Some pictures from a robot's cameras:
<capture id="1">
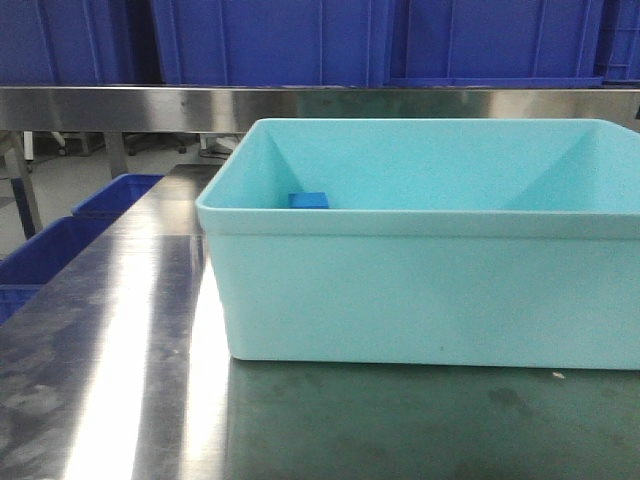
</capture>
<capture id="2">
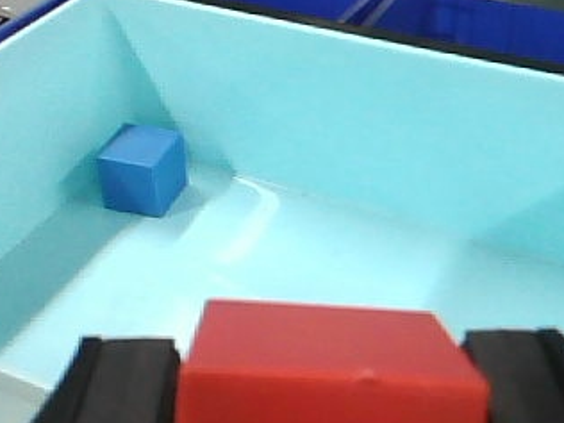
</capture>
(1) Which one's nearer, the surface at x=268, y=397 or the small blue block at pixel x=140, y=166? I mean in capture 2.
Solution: the surface at x=268, y=397
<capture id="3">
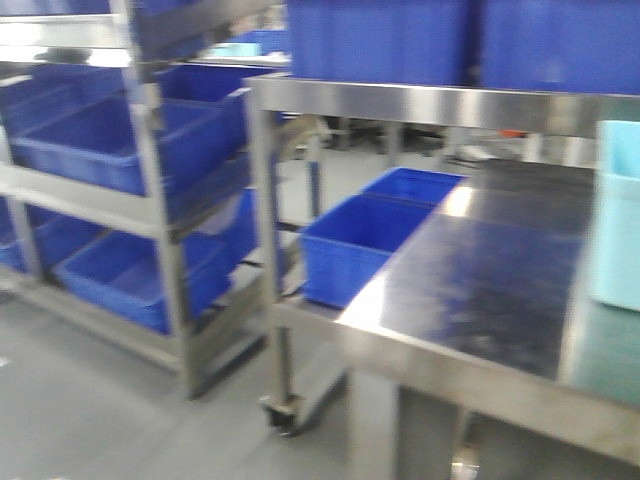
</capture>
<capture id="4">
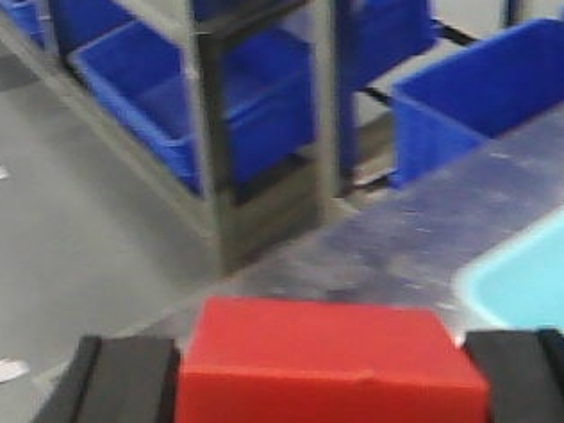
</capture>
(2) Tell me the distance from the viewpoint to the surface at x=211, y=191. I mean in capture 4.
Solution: 57.0 inches
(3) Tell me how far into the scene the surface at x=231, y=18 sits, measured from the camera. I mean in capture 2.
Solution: 17.4 inches
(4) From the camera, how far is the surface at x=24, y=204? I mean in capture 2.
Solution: 18.0 inches
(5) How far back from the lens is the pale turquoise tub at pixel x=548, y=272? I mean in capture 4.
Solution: 14.2 inches
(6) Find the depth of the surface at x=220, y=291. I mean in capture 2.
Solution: 17.0 inches
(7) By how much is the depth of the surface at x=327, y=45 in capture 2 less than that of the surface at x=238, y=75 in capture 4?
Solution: 45.3 inches
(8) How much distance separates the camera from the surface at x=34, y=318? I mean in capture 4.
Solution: 63.4 inches
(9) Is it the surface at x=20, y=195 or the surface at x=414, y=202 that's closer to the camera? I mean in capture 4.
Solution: the surface at x=414, y=202
